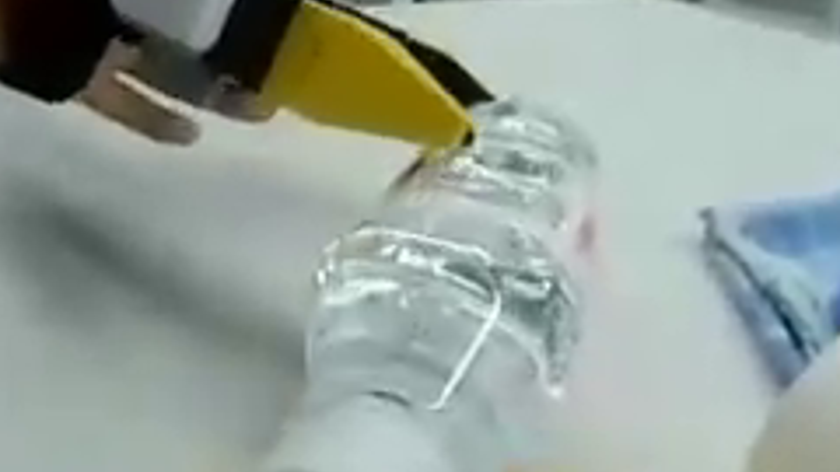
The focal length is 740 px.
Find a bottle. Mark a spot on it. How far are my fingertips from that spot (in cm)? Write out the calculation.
Where the fingertips would meet: at (411, 464), depth ≈ 12.8 cm
Bottle: at (442, 326), depth ≈ 12.7 cm
Forward = object depth - fingertip depth = 12.7 - 12.8 = -0.1 cm
Right of the fingertips ≈ 0.5 cm
Down from the fingertips ≈ -2.6 cm
Straight-line distance = sqrt(forward^2 + right^2 + down^2) = sqrt((-0.1)^2 + 0.5^2 + (-2.6)^2) = 2.6 cm
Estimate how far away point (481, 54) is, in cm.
57.8
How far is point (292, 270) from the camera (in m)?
0.238
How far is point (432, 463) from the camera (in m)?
0.107
